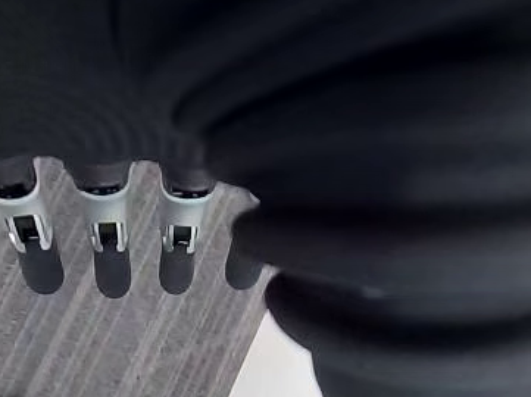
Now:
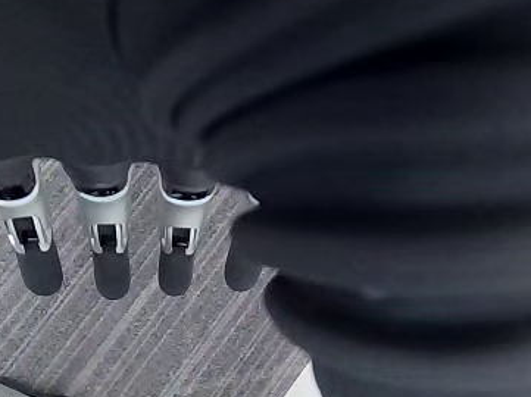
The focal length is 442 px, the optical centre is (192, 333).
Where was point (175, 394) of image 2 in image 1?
[138, 376]
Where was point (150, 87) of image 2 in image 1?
on the gripper
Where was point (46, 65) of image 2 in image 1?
on the gripper
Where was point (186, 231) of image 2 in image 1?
on the gripper
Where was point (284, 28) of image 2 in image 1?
on the gripper
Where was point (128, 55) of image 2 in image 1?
on the gripper
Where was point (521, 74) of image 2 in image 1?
on the gripper
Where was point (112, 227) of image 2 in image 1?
on the gripper
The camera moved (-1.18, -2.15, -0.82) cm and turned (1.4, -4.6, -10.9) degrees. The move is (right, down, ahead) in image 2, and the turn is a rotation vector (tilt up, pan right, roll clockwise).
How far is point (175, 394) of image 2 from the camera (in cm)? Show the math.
In image 1: (138, 376)
Lens distortion: small
Without the rotation = (138, 376) rotated by (-1.4, 4.6, 10.9) degrees = (165, 379)
Disparity in y = 379 - 394 = -15 px
Pixels from centre = 379 - 333 = 46 px
Depth = (focal length × move down - pixels from centre × move ahead) / disparity = (442 × (-2.15) - 46 × (-0.82)) / (-15) = (-950.3 - (-37.72)) / (-15) = -912.58 / (-15) = 60.8 cm
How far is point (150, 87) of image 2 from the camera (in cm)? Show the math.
In image 1: it moves with the camera, so can't triangulate
Depth ≈ 7.2 cm
